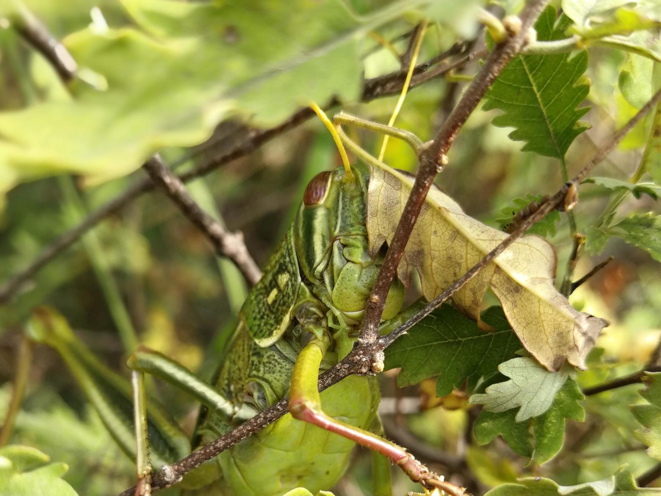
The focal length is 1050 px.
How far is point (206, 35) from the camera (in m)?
0.088
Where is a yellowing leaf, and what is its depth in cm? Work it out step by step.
Pixel: (504, 275)
Endpoints: (369, 190), (592, 346)
Size in the image = √((592 − 369)² + (346 − 190)²) = 272 px
Actual size ≈ 3.0 cm
Distance from the camera = focal length × actual size ÷ size in the image = 1050 × 3.0 ÷ 272 = 11.6 cm
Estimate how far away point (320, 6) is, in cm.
8.9
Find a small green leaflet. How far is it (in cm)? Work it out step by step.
Pixel: (542, 94)
Endpoints: (534, 150), (554, 10)
Size in the image = √((554 − 534)² + (150 − 10)²) = 141 px
Actual size ≈ 1.6 cm
Distance from the camera = focal length × actual size ÷ size in the image = 1050 × 1.6 ÷ 141 = 11.9 cm
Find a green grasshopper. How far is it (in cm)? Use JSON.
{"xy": [255, 379], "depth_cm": 14.7}
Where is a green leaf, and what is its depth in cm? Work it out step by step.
Pixel: (195, 64)
Endpoints: (8, 139), (406, 2)
Size in the image = √((406 − 8)² + (139 − 2)²) = 421 px
Actual size ≈ 3.4 cm
Distance from the camera = focal length × actual size ÷ size in the image = 1050 × 3.4 ÷ 421 = 8.5 cm
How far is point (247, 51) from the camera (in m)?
0.088
